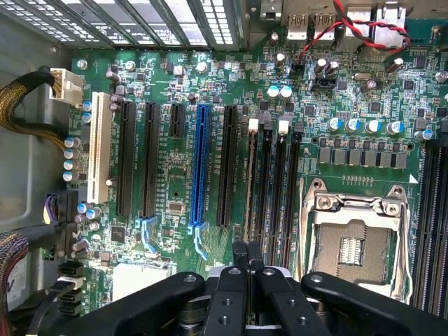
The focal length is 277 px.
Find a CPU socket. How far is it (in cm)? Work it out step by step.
Pixel: (353, 245)
Edges: (299, 235), (408, 243)
Size in the image = sqrt((408 - 299)^2 + (243 - 235)^2) = 109 px
Physical size: about 7.5 cm
Depth = focal length * physical size / size in the image = 277 * 7.5 / 109 = 19.1 cm
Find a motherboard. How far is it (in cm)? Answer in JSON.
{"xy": [164, 164], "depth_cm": 21.9}
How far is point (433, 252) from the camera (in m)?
0.192
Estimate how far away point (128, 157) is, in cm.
21.7
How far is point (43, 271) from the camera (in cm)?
22.5
